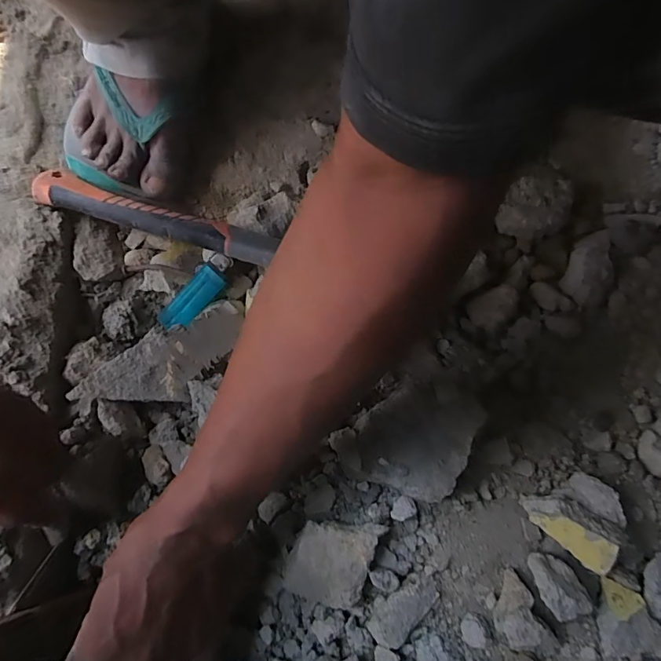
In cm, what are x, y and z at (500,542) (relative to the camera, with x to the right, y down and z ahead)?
(12.1, 15.1, 31.5)

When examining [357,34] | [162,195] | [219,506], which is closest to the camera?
[357,34]

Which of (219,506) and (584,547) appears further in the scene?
(584,547)

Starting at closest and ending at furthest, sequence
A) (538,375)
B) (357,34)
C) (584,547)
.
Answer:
1. (357,34)
2. (584,547)
3. (538,375)

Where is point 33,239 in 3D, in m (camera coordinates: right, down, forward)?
(-0.249, -0.077, 0.370)

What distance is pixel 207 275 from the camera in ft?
1.23

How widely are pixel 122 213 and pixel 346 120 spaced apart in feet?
0.92

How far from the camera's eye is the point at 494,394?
0.36 meters

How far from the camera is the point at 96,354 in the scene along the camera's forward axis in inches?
14.63

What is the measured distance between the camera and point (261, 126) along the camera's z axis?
441 millimetres

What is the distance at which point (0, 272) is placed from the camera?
35.9 cm

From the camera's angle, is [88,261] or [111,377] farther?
[88,261]

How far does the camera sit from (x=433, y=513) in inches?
12.85

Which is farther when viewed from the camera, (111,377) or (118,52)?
(118,52)

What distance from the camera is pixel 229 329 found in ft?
1.21

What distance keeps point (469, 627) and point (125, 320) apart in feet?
1.16

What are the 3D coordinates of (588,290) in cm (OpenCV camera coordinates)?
(22.8, -3.6, 39.1)

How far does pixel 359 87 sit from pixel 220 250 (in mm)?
245

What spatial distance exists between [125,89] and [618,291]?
475mm

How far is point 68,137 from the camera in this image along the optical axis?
1.335 ft

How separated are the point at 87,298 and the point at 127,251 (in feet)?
0.18

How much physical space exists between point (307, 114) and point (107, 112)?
18.5 cm

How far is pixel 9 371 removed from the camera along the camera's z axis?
33.8cm
